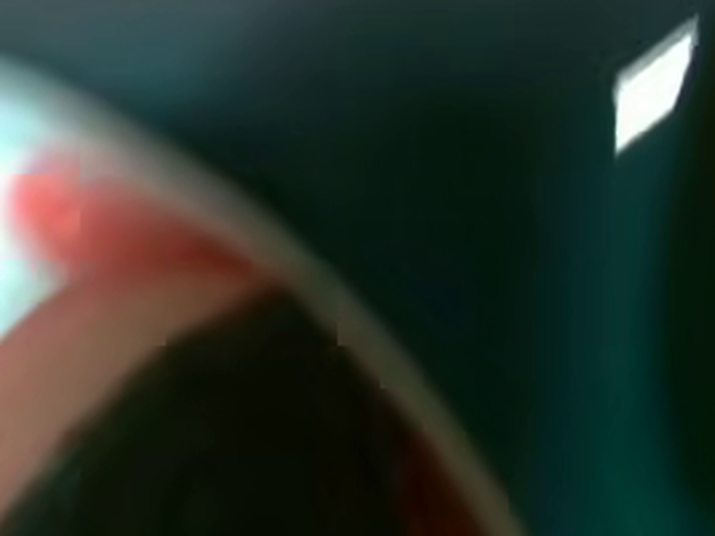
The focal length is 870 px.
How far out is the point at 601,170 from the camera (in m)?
0.101

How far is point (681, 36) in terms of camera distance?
99 mm

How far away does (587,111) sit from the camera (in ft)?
0.330

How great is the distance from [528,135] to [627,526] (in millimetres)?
46

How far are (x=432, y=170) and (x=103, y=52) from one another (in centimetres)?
4.3

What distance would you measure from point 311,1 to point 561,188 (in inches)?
1.43

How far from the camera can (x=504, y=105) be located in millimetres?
102

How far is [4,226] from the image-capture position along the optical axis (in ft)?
0.332

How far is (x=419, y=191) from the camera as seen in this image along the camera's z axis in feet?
0.339

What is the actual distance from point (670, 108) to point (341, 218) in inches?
1.55

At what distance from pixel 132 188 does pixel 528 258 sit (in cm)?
4.6

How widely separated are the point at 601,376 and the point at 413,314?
2.2 centimetres

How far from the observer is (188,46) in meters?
0.105

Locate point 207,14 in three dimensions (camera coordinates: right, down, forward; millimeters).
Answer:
(-18, -30, 105)

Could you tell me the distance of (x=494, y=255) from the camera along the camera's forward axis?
0.102 metres

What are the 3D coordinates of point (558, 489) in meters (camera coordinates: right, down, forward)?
(0.023, 0.025, 0.099)

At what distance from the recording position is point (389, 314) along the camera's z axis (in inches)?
4.01

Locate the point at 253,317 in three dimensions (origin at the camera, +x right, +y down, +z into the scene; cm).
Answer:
(-1.2, 0.6, 9.9)
